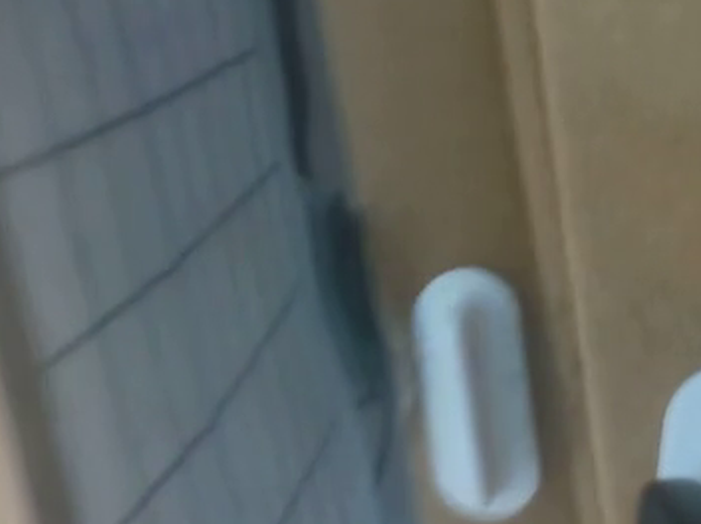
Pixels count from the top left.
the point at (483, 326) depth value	7.6 in.
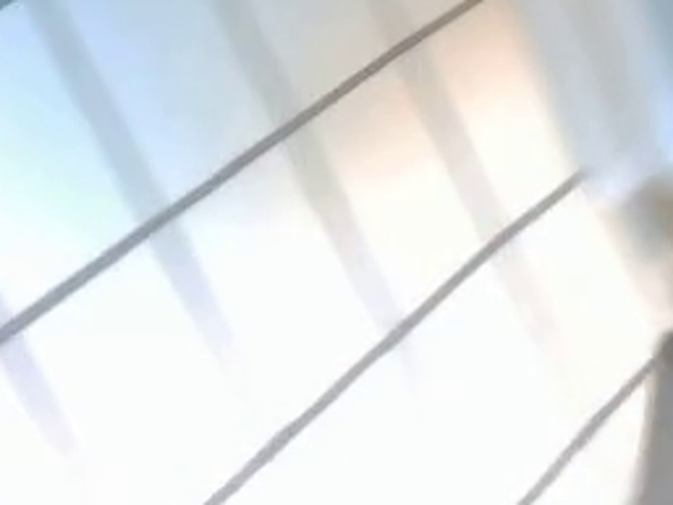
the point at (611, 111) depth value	14.0 in.
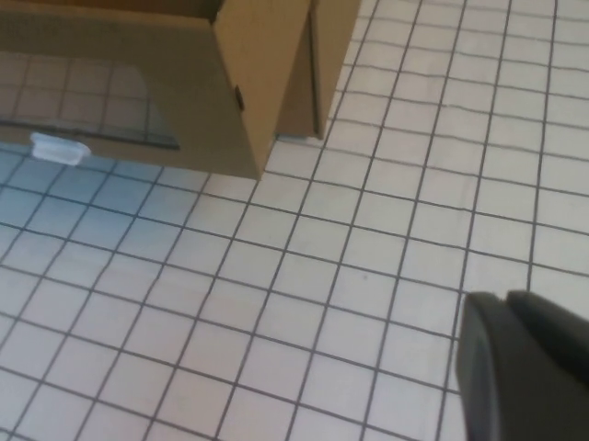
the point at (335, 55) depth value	20.8 in.
